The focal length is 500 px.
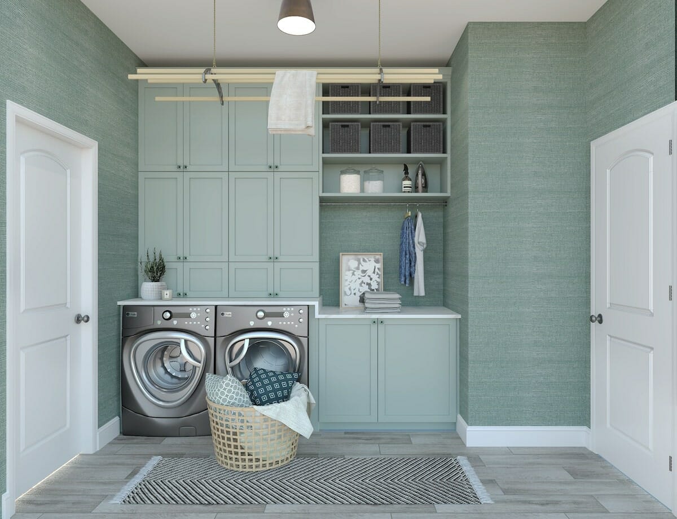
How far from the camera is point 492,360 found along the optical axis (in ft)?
11.2

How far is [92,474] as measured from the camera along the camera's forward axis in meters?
2.97

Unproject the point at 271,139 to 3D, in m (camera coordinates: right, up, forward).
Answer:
(-0.53, 0.94, 3.92)

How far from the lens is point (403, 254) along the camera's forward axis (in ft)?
13.6

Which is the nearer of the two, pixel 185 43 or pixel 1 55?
pixel 1 55

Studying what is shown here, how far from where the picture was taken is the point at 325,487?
9.19ft

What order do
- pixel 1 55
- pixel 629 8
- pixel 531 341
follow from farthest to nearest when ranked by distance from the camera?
pixel 531 341 > pixel 629 8 > pixel 1 55

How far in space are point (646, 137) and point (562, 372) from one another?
1.60 meters

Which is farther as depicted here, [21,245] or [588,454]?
[588,454]

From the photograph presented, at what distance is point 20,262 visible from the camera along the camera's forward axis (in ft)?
8.64

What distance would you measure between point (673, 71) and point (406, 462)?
2648 millimetres

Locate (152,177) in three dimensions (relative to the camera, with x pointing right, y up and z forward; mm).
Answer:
(-1472, 650, 3943)

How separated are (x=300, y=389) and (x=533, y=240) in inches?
74.2

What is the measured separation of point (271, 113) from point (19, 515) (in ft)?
8.00

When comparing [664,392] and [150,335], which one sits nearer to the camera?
[664,392]

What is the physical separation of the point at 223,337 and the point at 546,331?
228cm

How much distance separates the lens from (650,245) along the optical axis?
2721 millimetres

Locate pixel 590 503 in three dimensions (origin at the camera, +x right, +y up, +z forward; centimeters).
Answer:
(133, -129, 262)

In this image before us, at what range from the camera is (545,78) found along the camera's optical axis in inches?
135

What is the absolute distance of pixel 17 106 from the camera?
250 cm

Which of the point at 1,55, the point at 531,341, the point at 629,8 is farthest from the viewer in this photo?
the point at 531,341

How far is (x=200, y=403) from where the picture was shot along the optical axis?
3.62 m

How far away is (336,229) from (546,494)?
8.32 ft
